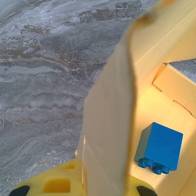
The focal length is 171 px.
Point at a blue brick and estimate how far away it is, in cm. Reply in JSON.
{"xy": [158, 148], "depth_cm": 16.5}
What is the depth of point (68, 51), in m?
0.25
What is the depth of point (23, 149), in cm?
18.8
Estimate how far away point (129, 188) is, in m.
0.06
